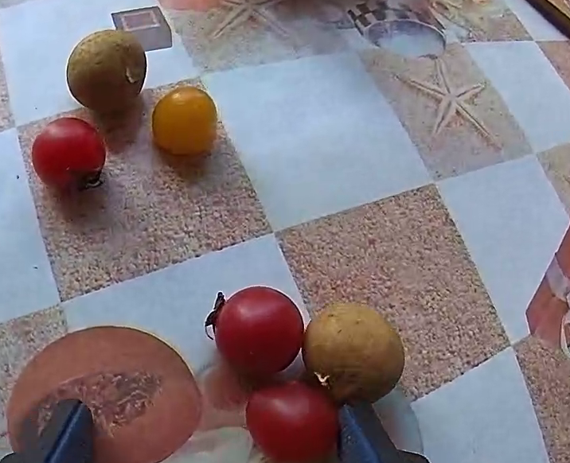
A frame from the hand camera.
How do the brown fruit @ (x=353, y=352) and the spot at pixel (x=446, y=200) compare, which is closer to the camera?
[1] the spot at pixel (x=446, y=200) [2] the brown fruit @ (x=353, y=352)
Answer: [2] the brown fruit @ (x=353, y=352)
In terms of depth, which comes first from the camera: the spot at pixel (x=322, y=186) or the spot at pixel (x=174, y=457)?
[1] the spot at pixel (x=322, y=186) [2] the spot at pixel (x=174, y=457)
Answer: [2] the spot at pixel (x=174, y=457)
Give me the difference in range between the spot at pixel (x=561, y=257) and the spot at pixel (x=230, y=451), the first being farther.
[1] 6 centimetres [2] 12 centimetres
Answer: [1] 6 centimetres
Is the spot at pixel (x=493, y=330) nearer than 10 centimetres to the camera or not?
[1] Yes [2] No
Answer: [2] No
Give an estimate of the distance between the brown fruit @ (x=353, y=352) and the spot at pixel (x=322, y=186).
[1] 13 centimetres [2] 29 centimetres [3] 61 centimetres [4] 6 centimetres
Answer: [4] 6 centimetres
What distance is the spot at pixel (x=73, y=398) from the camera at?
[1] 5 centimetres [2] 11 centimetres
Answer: [2] 11 centimetres
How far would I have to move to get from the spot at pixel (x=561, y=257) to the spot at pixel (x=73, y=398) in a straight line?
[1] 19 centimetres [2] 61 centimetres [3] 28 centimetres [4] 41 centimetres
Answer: [1] 19 centimetres
